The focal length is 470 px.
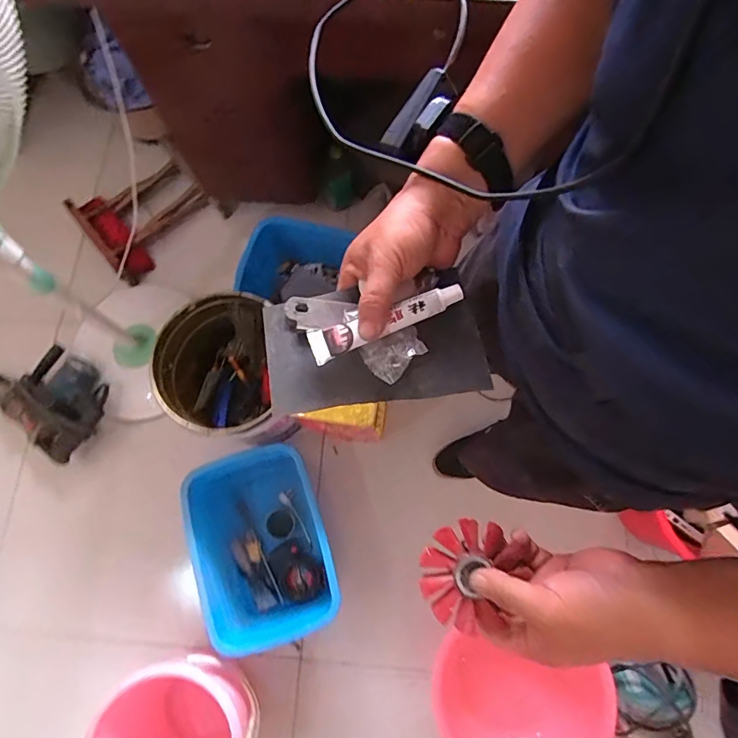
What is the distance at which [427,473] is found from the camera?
4.140 ft

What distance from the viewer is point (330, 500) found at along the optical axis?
120.4 cm

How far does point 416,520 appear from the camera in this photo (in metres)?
1.211

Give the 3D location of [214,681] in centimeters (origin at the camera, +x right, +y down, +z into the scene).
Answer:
(-29.6, 59.8, 89.5)

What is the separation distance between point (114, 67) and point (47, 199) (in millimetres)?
425

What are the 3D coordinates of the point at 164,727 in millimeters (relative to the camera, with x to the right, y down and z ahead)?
(-415, 726, 947)

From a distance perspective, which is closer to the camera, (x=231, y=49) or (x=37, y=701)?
(x=231, y=49)

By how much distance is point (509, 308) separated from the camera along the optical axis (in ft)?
1.392

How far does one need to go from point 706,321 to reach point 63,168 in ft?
5.379

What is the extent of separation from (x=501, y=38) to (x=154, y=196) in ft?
4.154

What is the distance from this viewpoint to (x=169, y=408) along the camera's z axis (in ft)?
2.983

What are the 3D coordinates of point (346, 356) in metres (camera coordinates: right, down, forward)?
(-0.018, -0.010, 0.374)

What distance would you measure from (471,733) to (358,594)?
381mm

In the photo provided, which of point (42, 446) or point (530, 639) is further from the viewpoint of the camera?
point (42, 446)

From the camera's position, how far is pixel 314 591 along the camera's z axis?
1.099 m

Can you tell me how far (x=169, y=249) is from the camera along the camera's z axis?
1.339 m

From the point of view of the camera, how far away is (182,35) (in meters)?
0.824

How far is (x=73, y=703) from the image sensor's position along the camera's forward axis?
134.7cm

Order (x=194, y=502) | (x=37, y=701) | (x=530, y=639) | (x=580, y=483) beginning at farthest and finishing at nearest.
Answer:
1. (x=37, y=701)
2. (x=194, y=502)
3. (x=580, y=483)
4. (x=530, y=639)

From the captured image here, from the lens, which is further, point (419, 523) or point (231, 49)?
point (419, 523)

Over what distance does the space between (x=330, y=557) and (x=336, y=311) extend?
0.770 m

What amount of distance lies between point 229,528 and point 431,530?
0.498 meters

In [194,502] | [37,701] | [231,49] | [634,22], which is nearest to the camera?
[634,22]
